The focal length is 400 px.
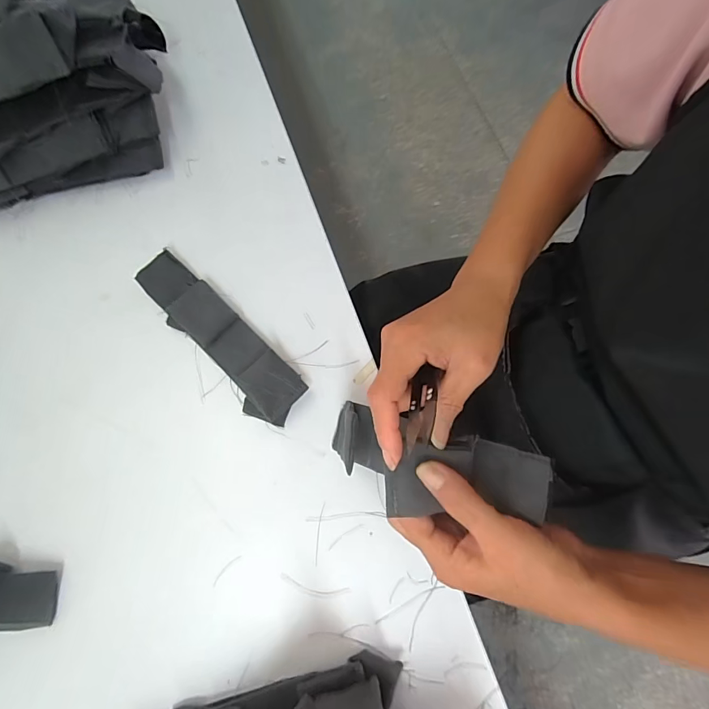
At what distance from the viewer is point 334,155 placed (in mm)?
1359

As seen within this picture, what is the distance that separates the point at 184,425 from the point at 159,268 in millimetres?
156

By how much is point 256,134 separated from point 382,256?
0.836m

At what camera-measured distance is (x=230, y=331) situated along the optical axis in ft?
1.204

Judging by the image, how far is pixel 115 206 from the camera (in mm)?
406

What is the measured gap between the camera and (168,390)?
0.368 meters

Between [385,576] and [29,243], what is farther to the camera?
[29,243]

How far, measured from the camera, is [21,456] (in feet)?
1.144

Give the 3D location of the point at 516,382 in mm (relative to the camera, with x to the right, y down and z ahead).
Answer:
(137, 24, 350)

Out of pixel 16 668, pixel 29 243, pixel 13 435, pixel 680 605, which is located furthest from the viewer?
pixel 29 243

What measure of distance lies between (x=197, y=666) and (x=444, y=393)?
0.975ft

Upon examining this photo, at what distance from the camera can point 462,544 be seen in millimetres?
232

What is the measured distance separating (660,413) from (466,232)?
1158 mm

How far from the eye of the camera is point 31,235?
1.303 ft

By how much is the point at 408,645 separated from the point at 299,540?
0.119 m

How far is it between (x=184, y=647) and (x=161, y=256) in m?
0.345

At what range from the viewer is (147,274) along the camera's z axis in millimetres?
382

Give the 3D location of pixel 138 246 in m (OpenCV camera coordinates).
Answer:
(-0.223, -0.111, 0.400)

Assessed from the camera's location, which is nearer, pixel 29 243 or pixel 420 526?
pixel 420 526

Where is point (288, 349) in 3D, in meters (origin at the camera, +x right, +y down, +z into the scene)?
(-0.064, -0.004, 0.380)

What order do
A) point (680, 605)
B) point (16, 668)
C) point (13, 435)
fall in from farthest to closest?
point (13, 435), point (16, 668), point (680, 605)

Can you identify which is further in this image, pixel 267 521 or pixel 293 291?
pixel 293 291

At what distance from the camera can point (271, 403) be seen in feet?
1.136
